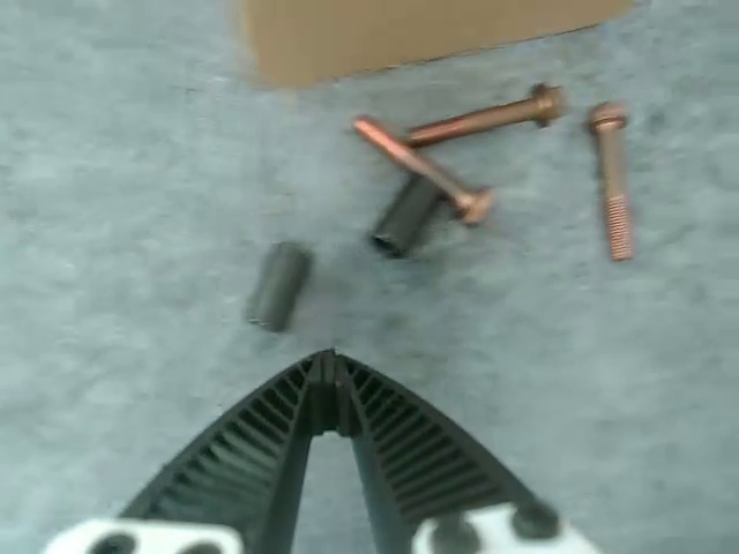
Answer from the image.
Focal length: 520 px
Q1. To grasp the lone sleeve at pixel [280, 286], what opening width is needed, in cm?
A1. 1.8 cm

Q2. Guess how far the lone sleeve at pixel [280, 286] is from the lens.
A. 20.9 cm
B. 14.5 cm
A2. A. 20.9 cm

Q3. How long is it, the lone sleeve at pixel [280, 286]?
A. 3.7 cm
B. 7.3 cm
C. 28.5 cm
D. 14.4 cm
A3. A. 3.7 cm

